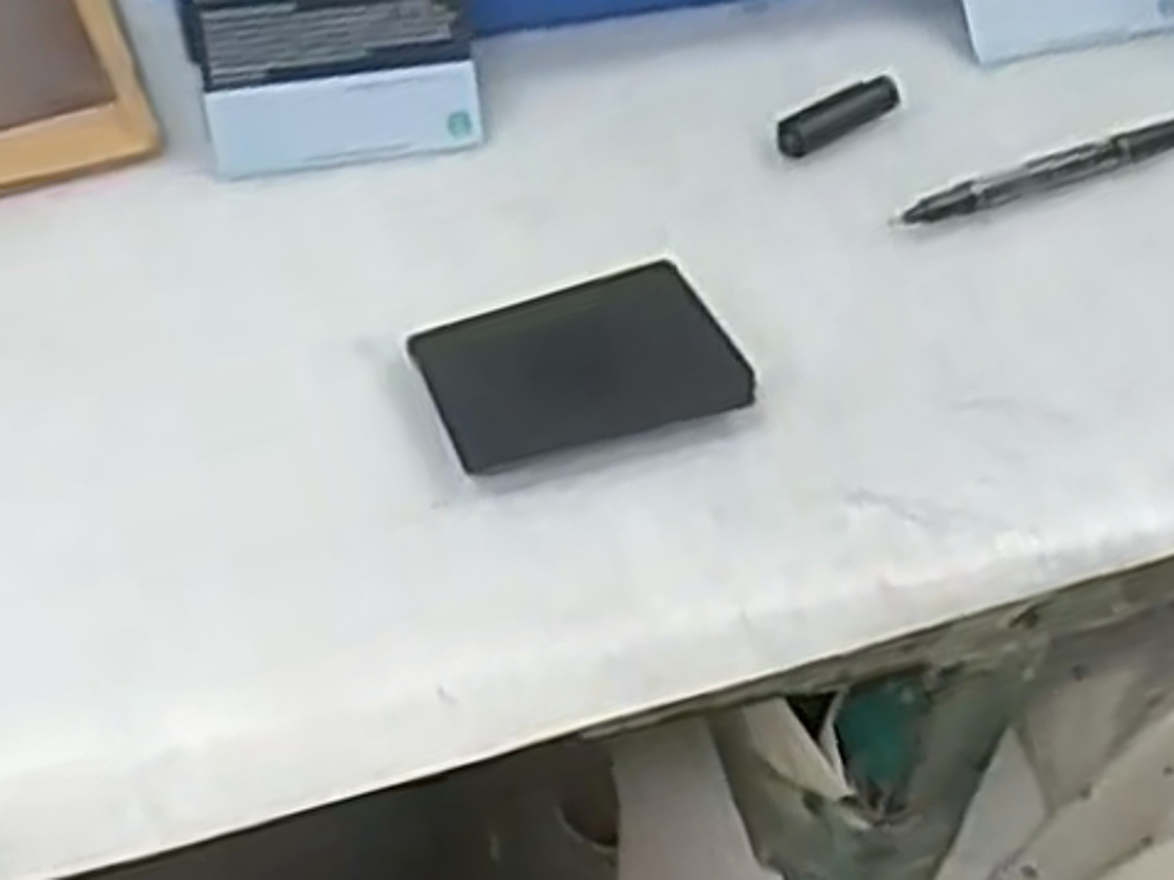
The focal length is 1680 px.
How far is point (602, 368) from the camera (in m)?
0.469
